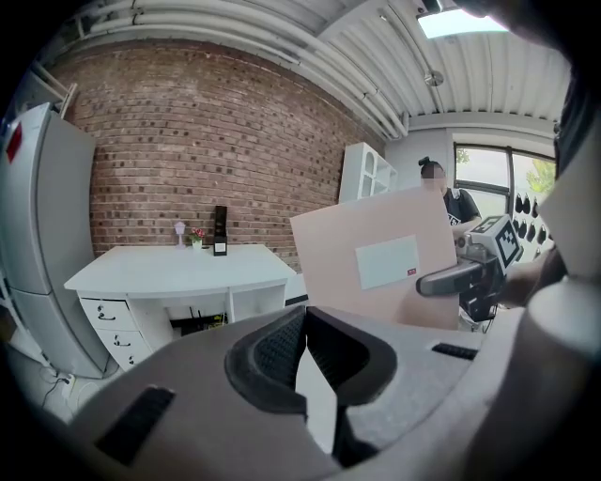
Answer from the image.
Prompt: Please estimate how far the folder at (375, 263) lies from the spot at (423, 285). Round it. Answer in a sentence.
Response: The distance is about 8 centimetres.

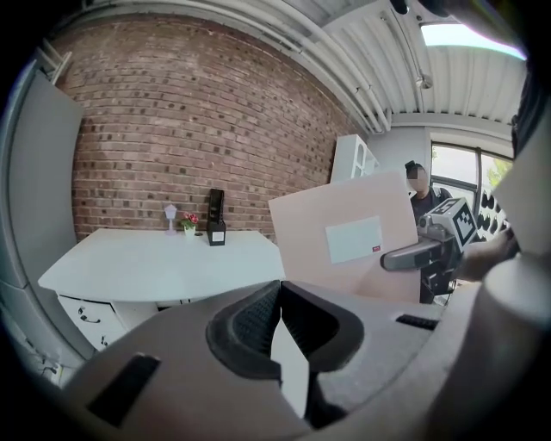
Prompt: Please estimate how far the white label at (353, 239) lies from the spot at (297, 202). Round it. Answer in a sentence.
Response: The distance is about 10 centimetres.

